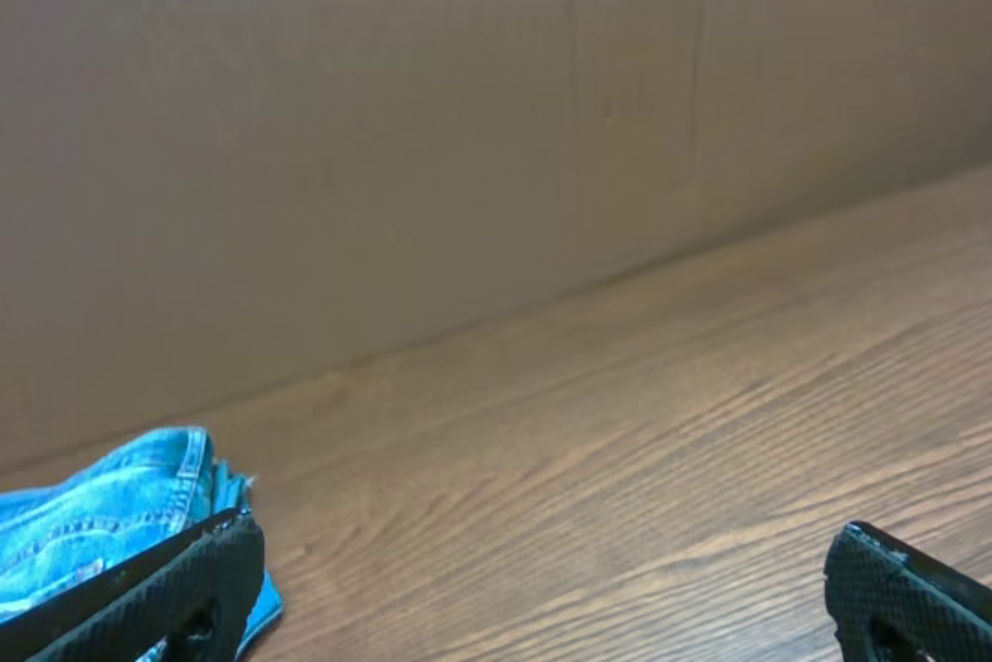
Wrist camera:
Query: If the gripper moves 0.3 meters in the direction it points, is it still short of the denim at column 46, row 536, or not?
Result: no
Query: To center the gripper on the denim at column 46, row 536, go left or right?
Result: left
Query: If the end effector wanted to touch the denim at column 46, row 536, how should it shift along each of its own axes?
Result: left by 0.323 meters, then down by 0.213 meters, then forward by 0.212 meters
